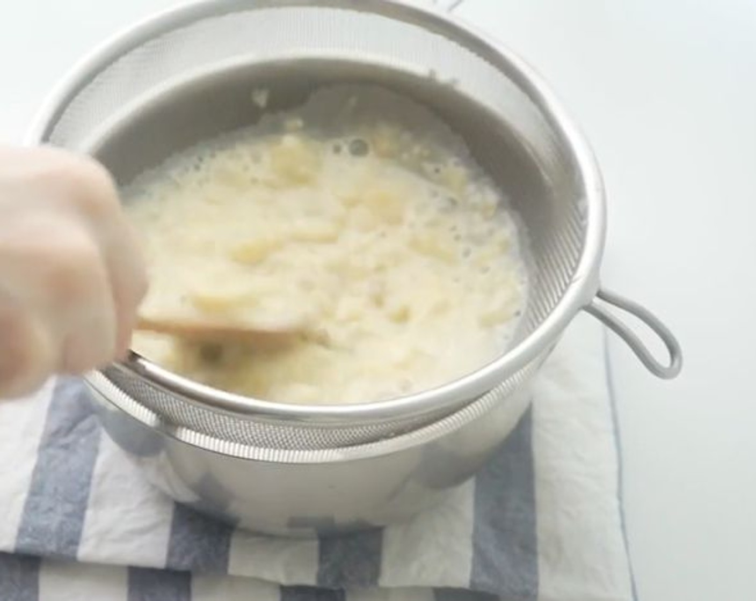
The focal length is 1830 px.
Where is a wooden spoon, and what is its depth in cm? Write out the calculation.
Location: (224, 331)
Opposite edges: (136, 325), (301, 336)
Size in pixels = √((301 - 136)² + (336 - 325)²) = 165 px
True size ≈ 6.0 cm
Depth = focal length × true size / size in pixels = 1830 × 6.0 / 165 = 66.5 cm
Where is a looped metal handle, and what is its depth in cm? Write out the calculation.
Location: (633, 337)
Opposite edges: (596, 293), (680, 369)
Size in pixels = √((680 - 596)² + (369 - 293)²) = 113 px
True size ≈ 4.2 cm
Depth = focal length × true size / size in pixels = 1830 × 4.2 / 113 = 68.0 cm
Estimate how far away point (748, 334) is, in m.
0.77
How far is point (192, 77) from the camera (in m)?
0.74
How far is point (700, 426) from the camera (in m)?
0.75
